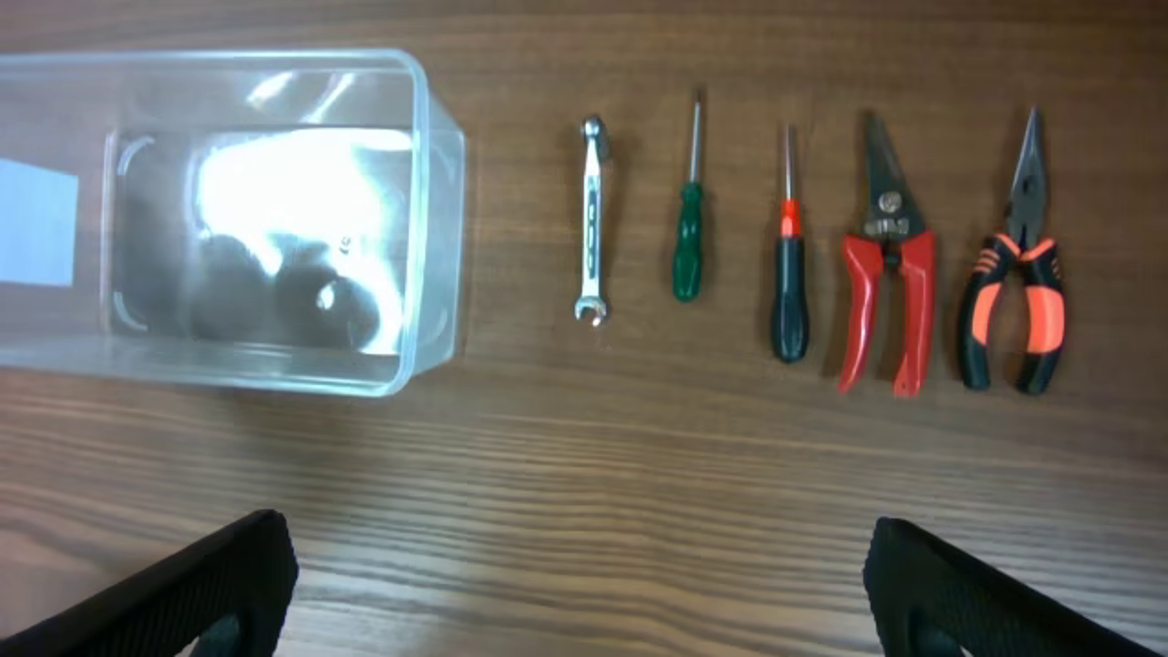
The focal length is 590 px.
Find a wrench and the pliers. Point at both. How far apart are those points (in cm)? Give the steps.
Wrench: at (590, 302), depth ≈ 38.7 cm
Pliers: at (898, 239), depth ≈ 35.1 cm
Offset across the image ≈ 18.7 cm
Depth offset = 38.7 - 35.1 = 3.6 cm
Straight-line distance = sqrt(offset across the image^2 + depth offset^2) = sqrt(18.7^2 + 3.6^2) = 19.0 cm
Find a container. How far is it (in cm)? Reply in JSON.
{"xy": [232, 181], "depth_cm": 43.5}
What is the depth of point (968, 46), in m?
0.355
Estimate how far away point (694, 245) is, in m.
0.368
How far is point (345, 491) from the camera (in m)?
0.424
